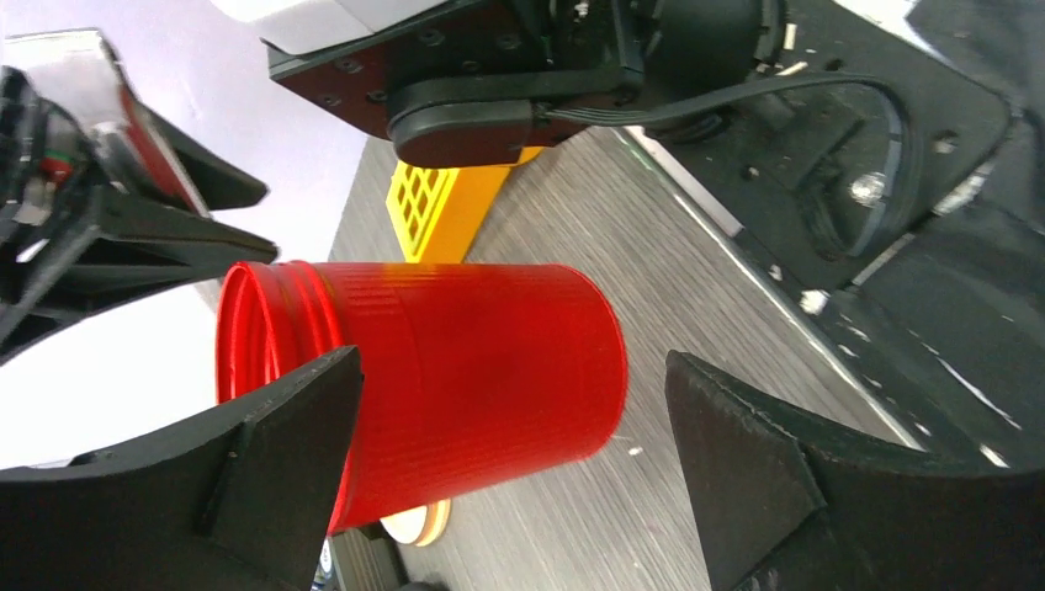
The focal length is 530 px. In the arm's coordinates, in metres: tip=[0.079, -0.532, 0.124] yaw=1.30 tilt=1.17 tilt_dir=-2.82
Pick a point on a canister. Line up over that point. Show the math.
Canister: pixel (467, 371)
Spot straight below the gripper: (721, 342)
Gap right in the picture: about -0.046 m
Gap up in the picture: about -0.009 m
Picture right, in the arm's axes = (cos(yaw), sin(yaw)) = (cos(1.30), sin(1.30)) = (0.267, 0.964)
Picture up, in the arm's axes = (-sin(yaw), cos(yaw)) = (-0.964, 0.267)
Move = gap right * picture right + gap up * picture up = -0.046 * (0.267, 0.964) + (-0.009) * (-0.964, 0.267) = (-0.004, -0.047) m
Target = tip + move = (0.079, -0.532) + (-0.004, -0.047) = (0.075, -0.579) m
Length of the move = sqrt((-0.004)^2 + (-0.047)^2) = 0.047 m
Lined up before moving (within 0.02 m)? 0.047 >= 0.02, so no
